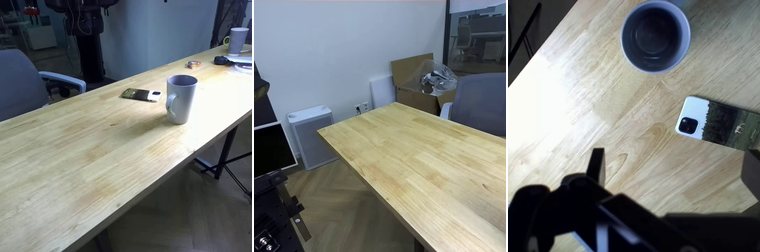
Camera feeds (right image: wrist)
- distance from camera to the phone at (x=720, y=123) in m? Format: JSON
- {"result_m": 0.470}
- Give me the depth of pixel (x=714, y=232). Give it in m. Format: JSON
- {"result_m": 0.089}
- How much distance separates the camera from pixel (x=557, y=18) in m? Format: JSON
- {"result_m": 1.080}
- In this picture, how far from the camera is the open mug at (x=655, y=38) in m? Format: JSON
- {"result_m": 0.424}
